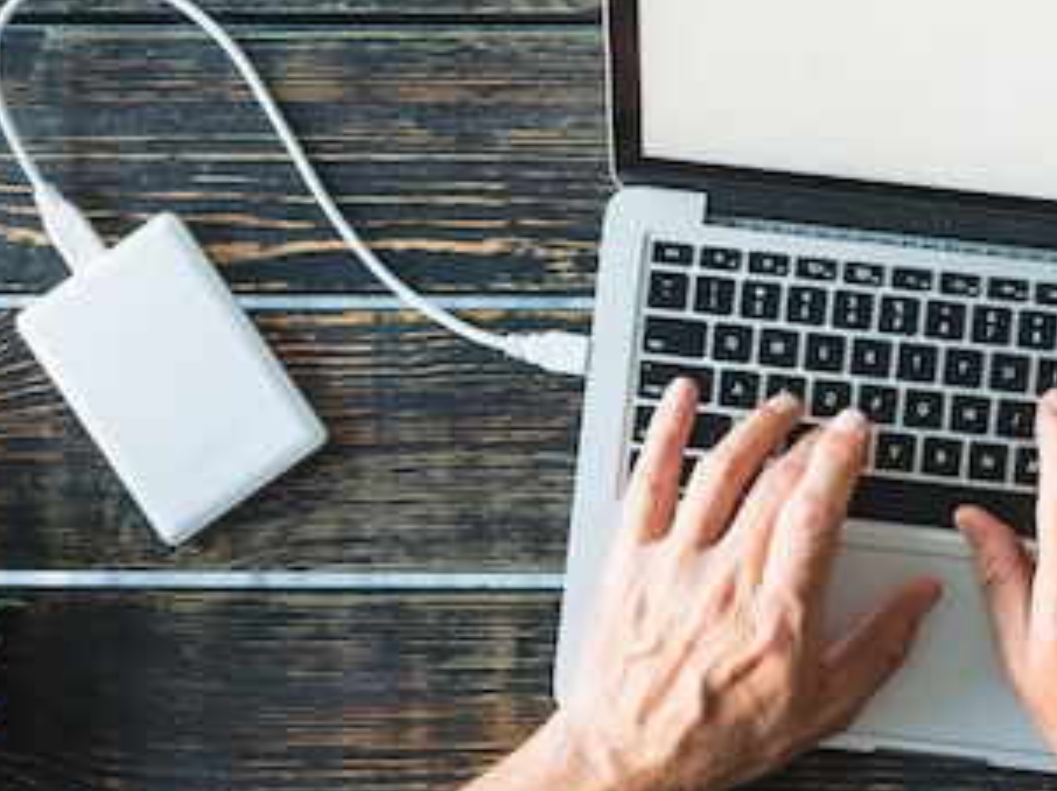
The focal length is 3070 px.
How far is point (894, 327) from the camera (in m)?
1.207
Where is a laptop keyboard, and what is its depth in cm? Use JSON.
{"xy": [964, 362], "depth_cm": 120.8}
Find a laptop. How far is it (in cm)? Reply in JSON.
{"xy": [992, 166], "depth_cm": 119.0}
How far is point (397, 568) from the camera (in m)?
1.248
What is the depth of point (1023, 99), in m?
1.171
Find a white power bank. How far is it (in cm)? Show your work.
Position in the image: (169, 379)
Edge pixels: (92, 260), (250, 495)
Span in pixels = sqrt((250 - 92)^2 + (495 - 260)^2) = 283 px
Physical span: about 11.3 cm
Distance from the camera = focal length * physical span / span in pixels = 3070 * 11.3 / 283 = 122.6 cm
